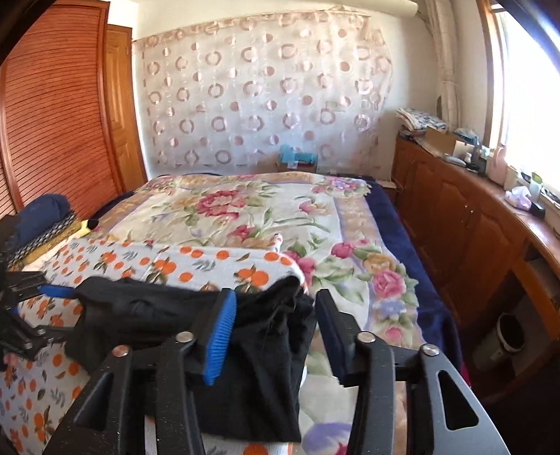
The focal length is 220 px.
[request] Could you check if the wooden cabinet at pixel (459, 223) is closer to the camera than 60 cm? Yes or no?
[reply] No
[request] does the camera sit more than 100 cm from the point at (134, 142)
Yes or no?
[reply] Yes
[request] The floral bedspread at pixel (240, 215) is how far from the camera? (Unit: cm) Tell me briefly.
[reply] From the lens, the floral bedspread at pixel (240, 215) is about 90 cm away.
